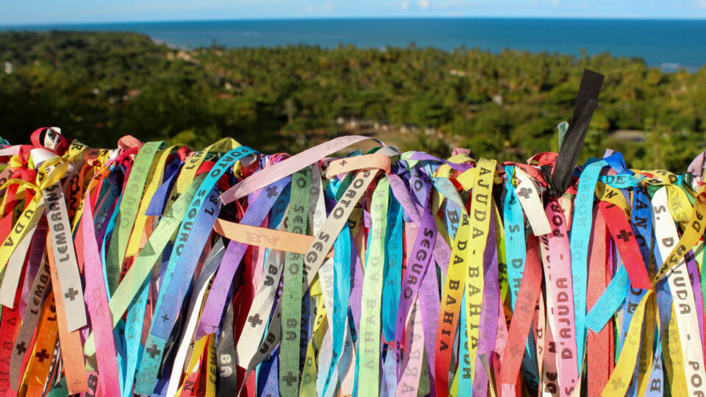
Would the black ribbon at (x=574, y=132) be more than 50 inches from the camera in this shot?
No

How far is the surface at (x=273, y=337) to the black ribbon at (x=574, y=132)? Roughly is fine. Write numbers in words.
Eleven inches

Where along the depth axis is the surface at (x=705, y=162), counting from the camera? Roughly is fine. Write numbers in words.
Twenty-two inches

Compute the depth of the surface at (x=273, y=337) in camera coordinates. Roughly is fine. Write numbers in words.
Twenty-three inches

